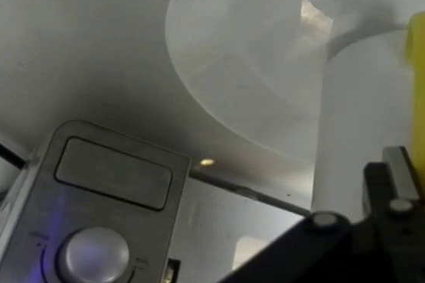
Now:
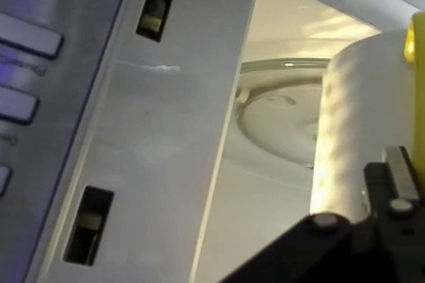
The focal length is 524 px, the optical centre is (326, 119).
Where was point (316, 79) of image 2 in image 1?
hidden
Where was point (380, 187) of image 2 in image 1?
on the gripper
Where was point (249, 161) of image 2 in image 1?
out of view
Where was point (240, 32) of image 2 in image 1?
out of view
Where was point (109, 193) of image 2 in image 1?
out of view
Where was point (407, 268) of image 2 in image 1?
on the gripper
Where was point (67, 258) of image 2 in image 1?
out of view
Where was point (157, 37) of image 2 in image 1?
out of view
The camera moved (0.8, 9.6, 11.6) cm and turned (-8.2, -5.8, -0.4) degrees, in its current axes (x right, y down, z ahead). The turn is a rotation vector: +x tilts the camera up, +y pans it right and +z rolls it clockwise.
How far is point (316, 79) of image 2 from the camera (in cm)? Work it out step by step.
In image 1: hidden, so can't triangulate
Estimated depth ~ 33.1 cm
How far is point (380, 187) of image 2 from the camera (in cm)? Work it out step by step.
In image 1: it moves with the camera, so can't triangulate
Estimated depth ~ 14.5 cm
